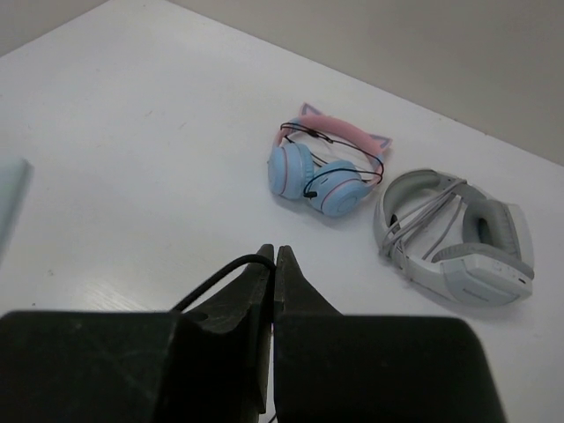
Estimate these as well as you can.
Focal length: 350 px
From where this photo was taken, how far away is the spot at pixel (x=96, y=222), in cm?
Estimated at 46.6 cm.
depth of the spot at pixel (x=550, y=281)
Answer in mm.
It's 510 mm away.
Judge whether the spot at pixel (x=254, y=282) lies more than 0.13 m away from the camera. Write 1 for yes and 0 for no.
0
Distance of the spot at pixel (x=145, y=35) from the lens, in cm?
70.8 cm, roughly.
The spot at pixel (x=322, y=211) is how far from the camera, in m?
That's 0.490 m.
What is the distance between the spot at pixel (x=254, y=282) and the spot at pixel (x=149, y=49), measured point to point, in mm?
About 726 mm apart.
